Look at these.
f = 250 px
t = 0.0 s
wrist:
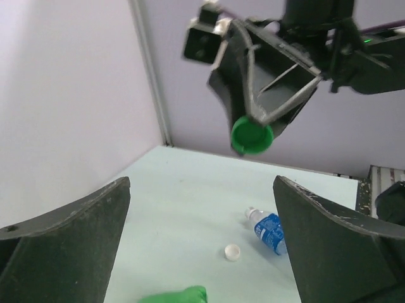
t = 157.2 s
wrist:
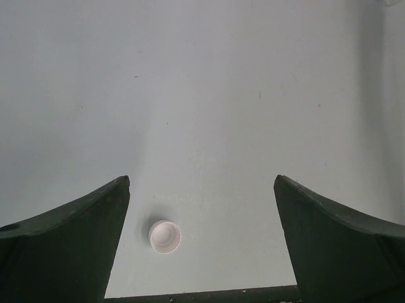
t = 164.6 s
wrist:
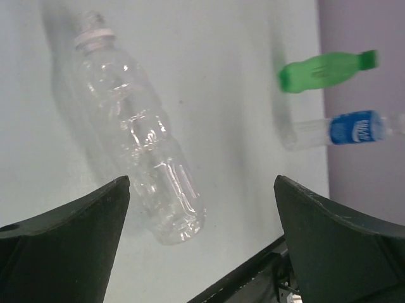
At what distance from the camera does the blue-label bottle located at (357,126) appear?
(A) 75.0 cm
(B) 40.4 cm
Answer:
(B)
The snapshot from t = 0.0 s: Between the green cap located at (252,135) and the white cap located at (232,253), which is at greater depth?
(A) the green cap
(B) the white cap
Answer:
(B)
